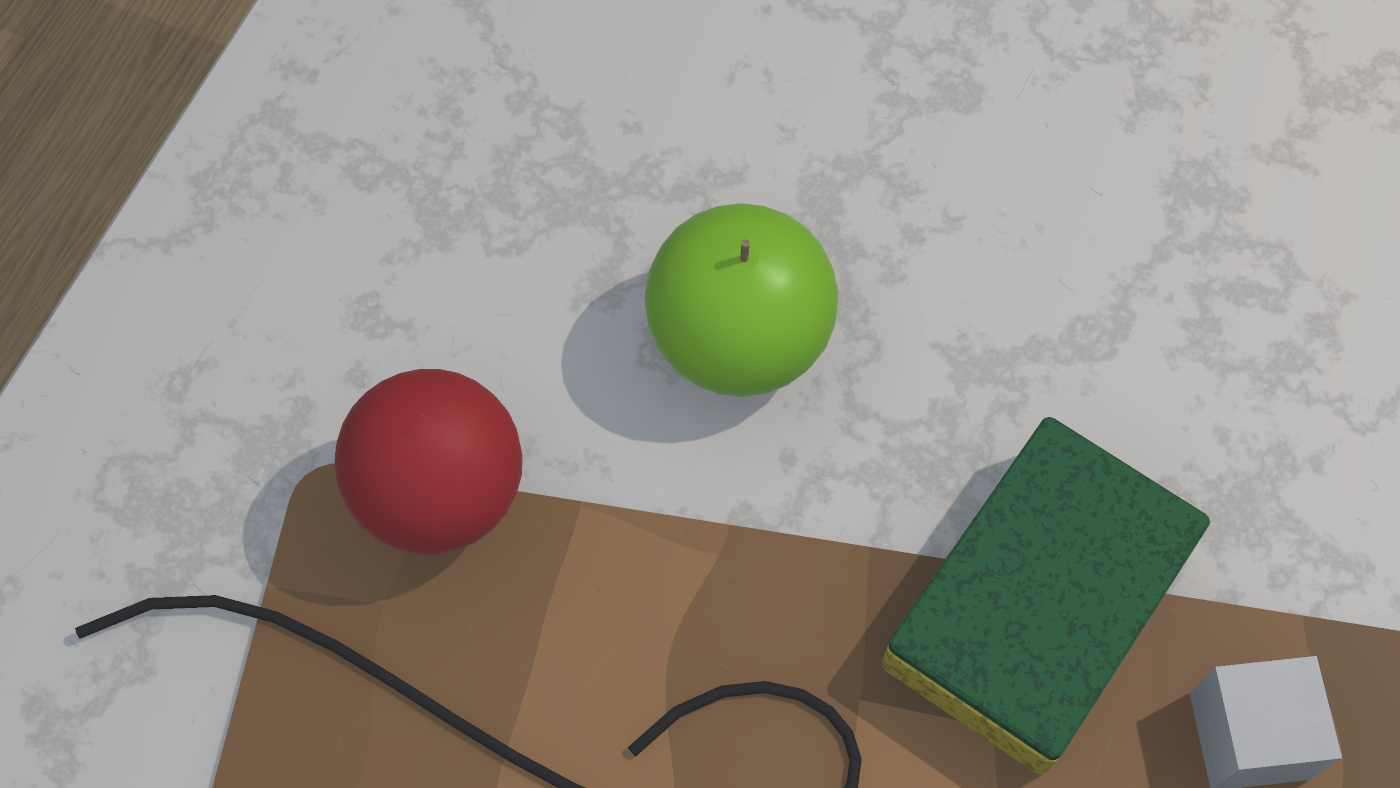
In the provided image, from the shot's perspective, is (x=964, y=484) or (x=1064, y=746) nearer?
(x=1064, y=746)

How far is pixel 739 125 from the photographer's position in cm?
65.3

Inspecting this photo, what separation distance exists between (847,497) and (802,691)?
67 millimetres

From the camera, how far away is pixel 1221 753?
54.6 cm

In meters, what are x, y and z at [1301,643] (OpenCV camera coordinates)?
(0.187, 0.077, 0.578)

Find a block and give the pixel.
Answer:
[1264,723]

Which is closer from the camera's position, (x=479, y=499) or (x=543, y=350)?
(x=479, y=499)

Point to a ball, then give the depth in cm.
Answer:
(428, 461), 54.0 cm

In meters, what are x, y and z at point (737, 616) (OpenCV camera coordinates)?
(0.012, 0.069, 0.579)

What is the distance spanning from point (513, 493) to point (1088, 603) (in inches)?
6.90

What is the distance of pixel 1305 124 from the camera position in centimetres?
65.5

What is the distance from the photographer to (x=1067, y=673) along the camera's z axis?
0.546 meters

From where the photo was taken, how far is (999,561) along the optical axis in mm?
559

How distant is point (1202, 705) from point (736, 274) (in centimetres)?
19.1

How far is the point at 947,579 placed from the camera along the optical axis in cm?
55.7

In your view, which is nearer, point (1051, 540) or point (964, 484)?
point (1051, 540)

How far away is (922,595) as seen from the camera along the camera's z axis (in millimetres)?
555

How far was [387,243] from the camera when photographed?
0.632 meters

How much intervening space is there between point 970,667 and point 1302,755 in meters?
0.097
